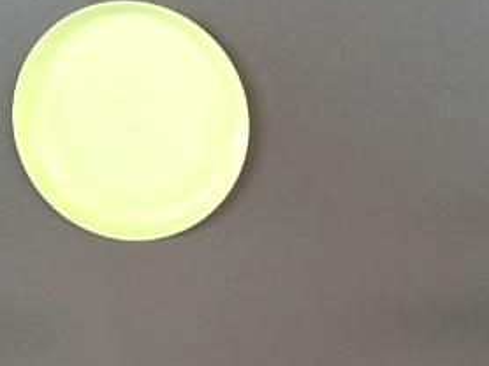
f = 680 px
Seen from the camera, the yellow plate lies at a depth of 54.4 cm.
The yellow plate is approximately 18.6 cm in width.
